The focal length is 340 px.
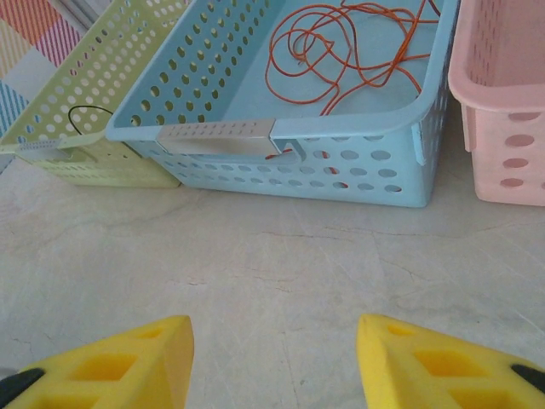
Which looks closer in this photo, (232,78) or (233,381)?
(233,381)

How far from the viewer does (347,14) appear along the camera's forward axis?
1.023 ft

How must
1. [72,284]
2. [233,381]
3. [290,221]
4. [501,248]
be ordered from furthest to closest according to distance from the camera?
[72,284]
[290,221]
[233,381]
[501,248]

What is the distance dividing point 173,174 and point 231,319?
0.13m

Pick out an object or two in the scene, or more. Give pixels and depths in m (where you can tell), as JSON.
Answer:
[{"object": "red-orange cable", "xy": [341, 51]}, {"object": "blue basket", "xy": [214, 135], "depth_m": 0.166}]

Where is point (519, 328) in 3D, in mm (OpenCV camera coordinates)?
(106, 52, 140)

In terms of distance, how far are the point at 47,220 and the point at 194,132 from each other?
311mm

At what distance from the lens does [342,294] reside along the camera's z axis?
18.2cm

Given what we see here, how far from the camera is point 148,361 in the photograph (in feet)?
0.22

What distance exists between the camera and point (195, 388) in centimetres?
19.3

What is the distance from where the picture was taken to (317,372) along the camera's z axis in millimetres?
168

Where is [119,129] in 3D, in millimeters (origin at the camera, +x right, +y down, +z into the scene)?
(-98, -50, 218)

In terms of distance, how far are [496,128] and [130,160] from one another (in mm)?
242

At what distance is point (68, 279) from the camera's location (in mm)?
307

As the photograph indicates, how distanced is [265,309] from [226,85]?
0.707 feet

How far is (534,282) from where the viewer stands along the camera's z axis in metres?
0.15

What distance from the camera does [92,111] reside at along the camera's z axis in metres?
0.42

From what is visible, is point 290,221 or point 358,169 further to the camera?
point 290,221
